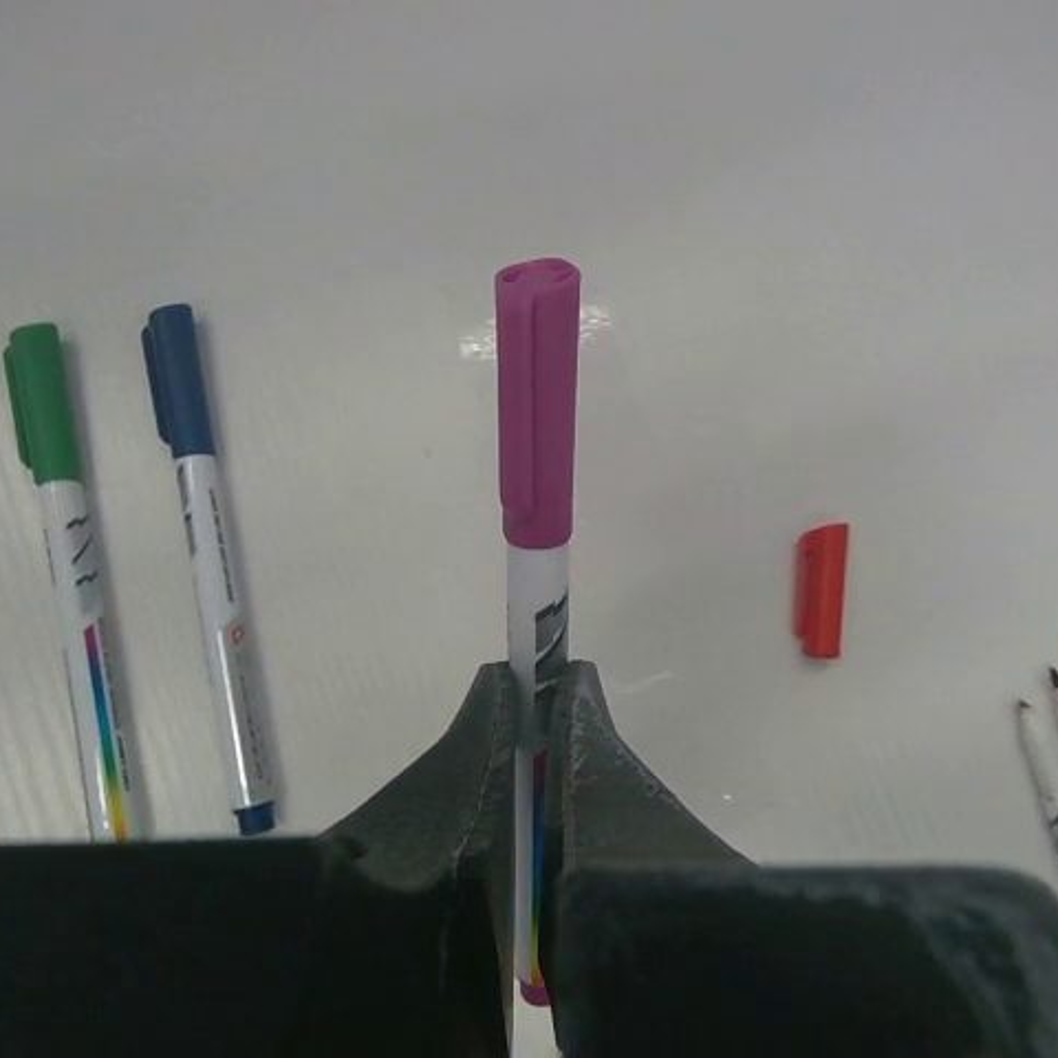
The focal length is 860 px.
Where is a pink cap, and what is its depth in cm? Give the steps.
Pixel: (538, 292)
Endpoints: (537, 261), (537, 547)
Apparent size = 547 − 261 = 286 px
Physical size ≈ 4.1 cm
Distance = focal length × physical size / apparent size = 860 × 4.1 / 286 = 12.3 cm
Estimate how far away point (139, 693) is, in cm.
22.2
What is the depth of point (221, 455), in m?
0.235
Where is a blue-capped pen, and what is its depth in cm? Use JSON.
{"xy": [170, 336], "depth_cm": 22.8}
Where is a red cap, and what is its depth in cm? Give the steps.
Pixel: (823, 552)
Endpoints: (815, 655), (824, 525)
Apparent size = √((824 − 815)² + (655 − 525)²) = 130 px
Physical size ≈ 3.9 cm
Distance = focal length × physical size / apparent size = 860 × 3.9 / 130 = 25.8 cm
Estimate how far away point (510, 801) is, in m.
0.092
